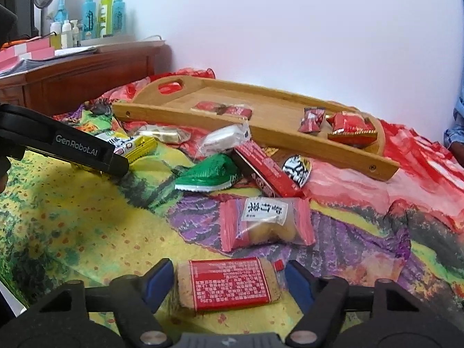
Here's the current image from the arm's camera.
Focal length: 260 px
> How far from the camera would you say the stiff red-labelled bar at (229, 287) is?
13.1cm
